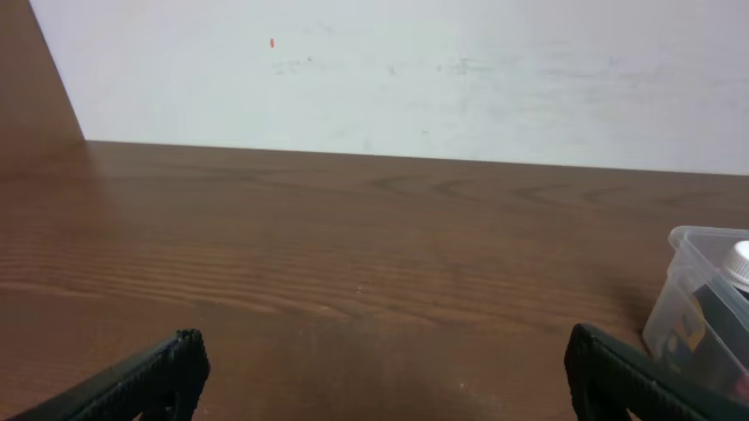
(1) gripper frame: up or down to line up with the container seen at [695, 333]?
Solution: down
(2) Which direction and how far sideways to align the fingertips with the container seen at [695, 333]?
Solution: right 20.9 cm
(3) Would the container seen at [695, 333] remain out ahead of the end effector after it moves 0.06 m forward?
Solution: yes
